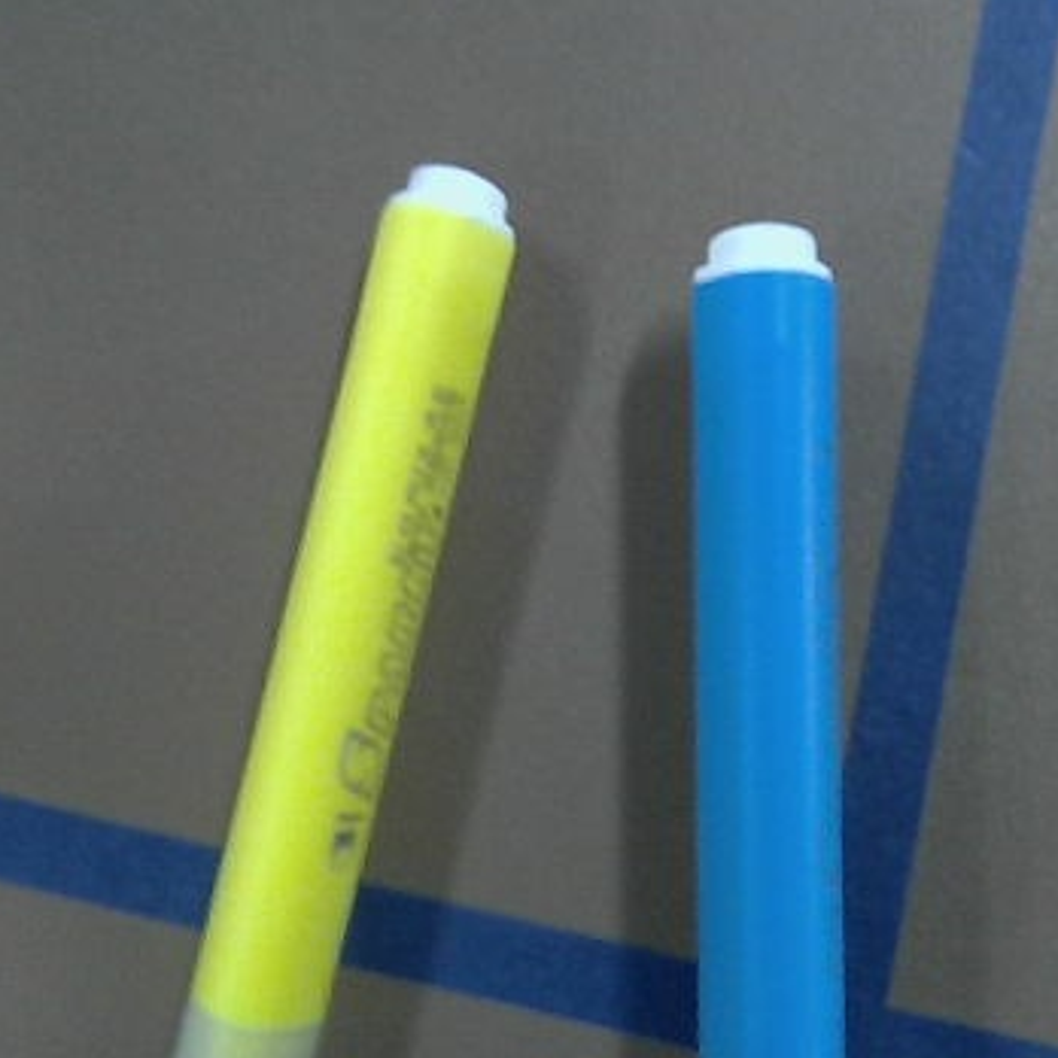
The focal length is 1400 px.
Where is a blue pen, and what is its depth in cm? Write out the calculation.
Position in the image: (761, 296)
Edge pixels: (697, 716), (837, 715)
Size in pixels = √((837 − 697)² + (716 − 715)²) = 140 px
Actual size ≈ 1.5 cm
Distance = focal length × actual size / size in pixels = 1400 × 1.5 / 140 = 15.0 cm
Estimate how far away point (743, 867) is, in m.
0.14
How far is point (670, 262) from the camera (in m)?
0.18
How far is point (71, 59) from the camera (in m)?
0.19
